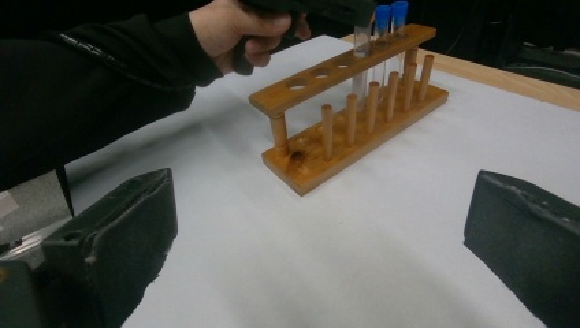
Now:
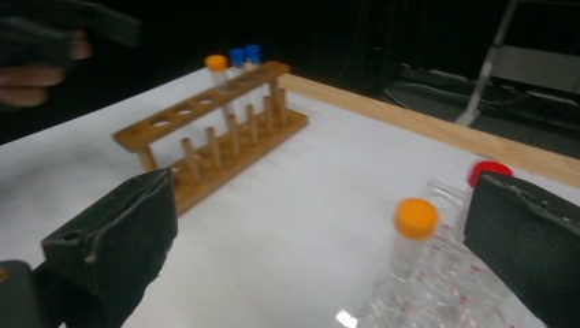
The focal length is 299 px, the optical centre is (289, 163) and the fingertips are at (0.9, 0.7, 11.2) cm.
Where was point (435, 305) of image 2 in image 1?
out of view
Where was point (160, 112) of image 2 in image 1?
[298, 74]
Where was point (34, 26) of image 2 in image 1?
out of view
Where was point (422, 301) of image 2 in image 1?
out of view
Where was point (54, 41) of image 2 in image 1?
out of view
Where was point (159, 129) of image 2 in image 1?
[295, 93]
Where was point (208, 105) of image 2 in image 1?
[344, 71]
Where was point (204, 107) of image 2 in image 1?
[340, 72]
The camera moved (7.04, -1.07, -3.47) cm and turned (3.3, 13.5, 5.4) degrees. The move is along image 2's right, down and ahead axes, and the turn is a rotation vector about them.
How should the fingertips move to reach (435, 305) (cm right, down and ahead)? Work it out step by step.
In image 1: out of view, so can't triangulate
Depth by eye ≈ 16.7 cm
Right of the camera ≈ 8.3 cm
Down from the camera ≈ 8.0 cm
From the fingertips = (right, down, depth) − fingertips = (8.3, 8.0, 16.7) − (0.9, 0.7, 11.2) = (7.4, 7.3, 5.5) cm
Would the fingertips close on that exact spot? no
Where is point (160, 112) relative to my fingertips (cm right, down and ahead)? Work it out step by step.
In image 1: (298, 74)
Lens distortion: small
Corrected for the turn = (298, 74) rotated by (-3.3, -13.5, -5.4) degrees = (219, 94)
Shift in x = 219 − 160 = 59 px
Pixels from centre = 219 − 289 = -70 px
Depth = (focal length × move right − pixels from centre × move ahead) / shift = (299 × 7.04 − (-70) × (-3.47)) / 59 = (2104.96 − 242.9) / 59 = 1862.06 / 59 = 31.6 cm
Right of the camera = (x − centre x) × depth / focal length = (160 − 289) × 31.6 / 299 = -13.6 cm
Down from the camera = (y − centre y) × depth / focal length = (112 − 163) × 31.6 / 299 = -5.4 cm
From the fingertips = (right, down, depth) − fingertips = (-13.6, -5.4, 31.6) − (0.9, 0.7, 11.2) = (-14.5, -6.1, 20.4) cm
Would the fingertips close on that exact spot? no
